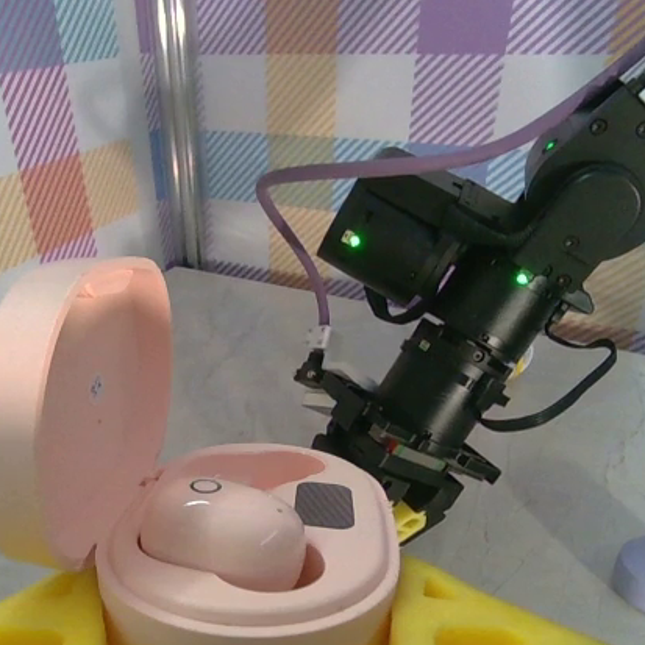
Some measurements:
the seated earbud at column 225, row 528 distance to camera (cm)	7.2
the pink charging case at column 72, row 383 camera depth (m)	0.079
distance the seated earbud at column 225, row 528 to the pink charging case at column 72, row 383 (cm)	2.7
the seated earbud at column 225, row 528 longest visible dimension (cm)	2.1
